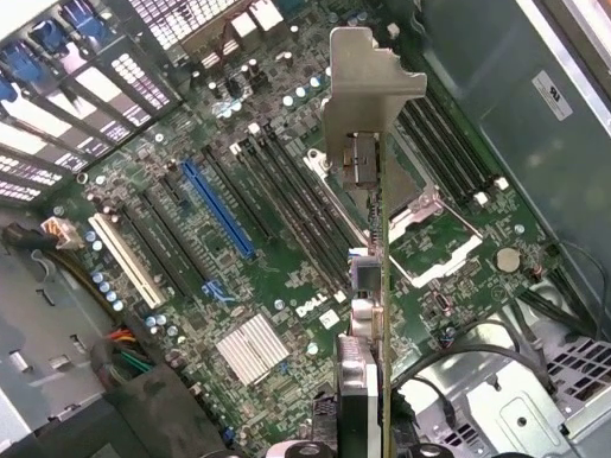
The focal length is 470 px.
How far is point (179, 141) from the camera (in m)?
0.38
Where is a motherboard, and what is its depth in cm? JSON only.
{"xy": [218, 226], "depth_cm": 37.6}
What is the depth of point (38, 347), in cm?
27.6
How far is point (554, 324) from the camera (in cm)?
40.3
